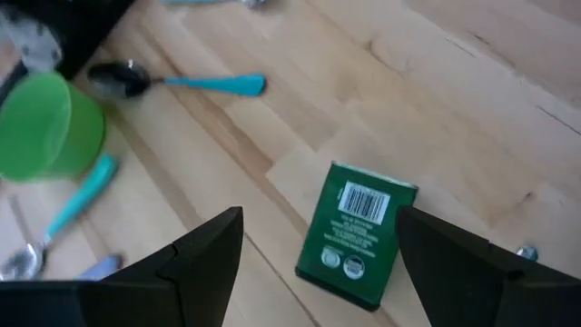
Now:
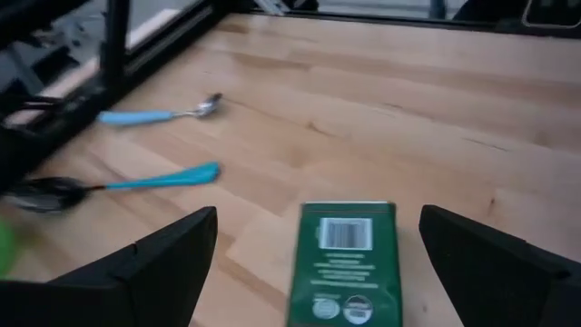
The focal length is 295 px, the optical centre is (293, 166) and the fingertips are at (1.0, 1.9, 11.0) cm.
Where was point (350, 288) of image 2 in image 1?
[352, 250]
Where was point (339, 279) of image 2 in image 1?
[346, 239]
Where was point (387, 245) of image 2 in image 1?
[392, 226]
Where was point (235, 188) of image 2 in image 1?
[279, 109]
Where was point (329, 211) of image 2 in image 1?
[355, 177]
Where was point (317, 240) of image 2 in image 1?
[338, 200]
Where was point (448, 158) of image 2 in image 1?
[508, 131]
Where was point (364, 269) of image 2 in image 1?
[369, 238]
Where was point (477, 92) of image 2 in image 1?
out of view
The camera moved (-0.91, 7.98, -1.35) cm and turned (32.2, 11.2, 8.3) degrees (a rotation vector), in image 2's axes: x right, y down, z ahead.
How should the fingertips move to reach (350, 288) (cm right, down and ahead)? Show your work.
Match in image 1: (352, 250)
Lens distortion: small
Without the rotation = (352, 250) rotated by (-32.2, -11.2, -8.3) degrees = (335, 476)
Shift in y = 476 - 288 = 188 px
Pixels from centre = 476 - 166 = 310 px
Depth = (focal length * move down - pixels from centre * move ahead) / shift = (295 * 7.98 - 310 * (-1.35)) / 188 = (2354.1 - (-418.5)) / 188 = 2772.6 / 188 = 14.7 cm
Right of the camera = (x - centre x) * depth / focal length = (350 - 293) * 14.7 / 295 = 2.8 cm
Down from the camera = (y - centre y) * depth / focal length = (288 - 166) * 14.7 / 295 = 6.1 cm
From the fingertips = (right, down, depth) - fingertips = (2.8, 6.1, 14.7) - (1.0, 1.9, 11.0) = (1.8, 4.2, 3.7) cm
Between the fingers? no
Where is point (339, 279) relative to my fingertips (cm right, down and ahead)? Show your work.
Match in image 1: (346, 239)
Lens distortion: small
Without the rotation = (346, 239) rotated by (-32.2, -11.2, -8.3) degrees = (324, 458)
Shift in y = 458 - 279 = 179 px
Pixels from centre = 458 - 166 = 292 px
Depth = (focal length * move down - pixels from centre * move ahead) / shift = (295 * 7.98 - 292 * (-1.35)) / 179 = (2354.1 - (-394.2)) / 179 = 2748.3 / 179 = 15.4 cm
Right of the camera = (x - centre x) * depth / focal length = (339 - 293) * 15.4 / 295 = 2.4 cm
Down from the camera = (y - centre y) * depth / focal length = (279 - 166) * 15.4 / 295 = 5.9 cm
From the fingertips = (right, down, depth) - fingertips = (2.4, 5.9, 15.4) - (1.0, 1.9, 11.0) = (1.4, 4.0, 4.4) cm
Between the fingers? no
